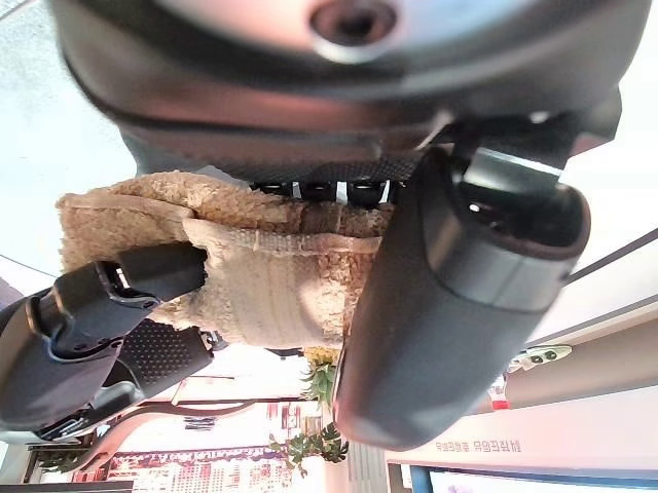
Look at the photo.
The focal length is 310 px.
The camera is separated from the point at (315, 363) by 25.2 inches.
Depth-wise, the point at (19, 60) exceeds the point at (460, 59) by 20.3 inches.
Looking through the camera, the point at (150, 264) is about 4.7 inches away.
The point at (352, 242) and the point at (385, 294) differ in depth, and the closer of them is the point at (385, 294).
Taking depth into account, the point at (460, 59) and the point at (231, 166) are 2.1 inches apart.
